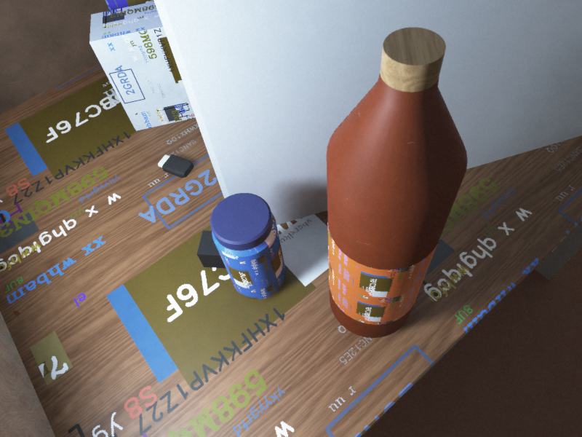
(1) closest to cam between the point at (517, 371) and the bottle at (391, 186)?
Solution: The bottle at (391, 186).
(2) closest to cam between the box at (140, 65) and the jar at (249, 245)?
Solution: The jar.
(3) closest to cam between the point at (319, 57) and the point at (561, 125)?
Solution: The point at (319, 57).
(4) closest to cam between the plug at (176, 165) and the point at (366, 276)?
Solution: The point at (366, 276).
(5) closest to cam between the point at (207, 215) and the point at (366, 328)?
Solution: The point at (366, 328).
